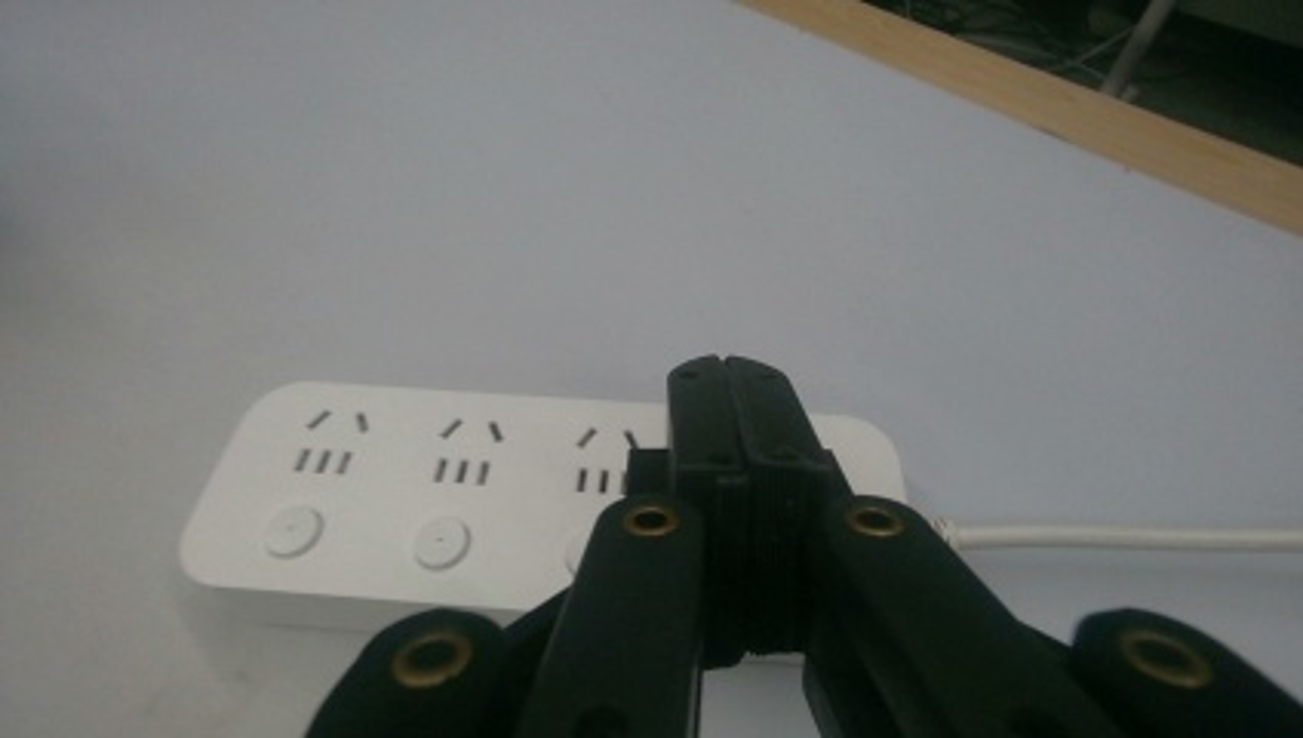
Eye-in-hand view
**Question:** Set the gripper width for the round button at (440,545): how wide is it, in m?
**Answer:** I'd say 0.014 m.

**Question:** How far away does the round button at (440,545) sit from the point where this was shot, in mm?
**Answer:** Approximately 181 mm.

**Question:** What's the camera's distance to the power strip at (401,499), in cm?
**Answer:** Close to 19.2 cm.

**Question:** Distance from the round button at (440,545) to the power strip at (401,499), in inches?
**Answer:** That's roughly 0.8 in.

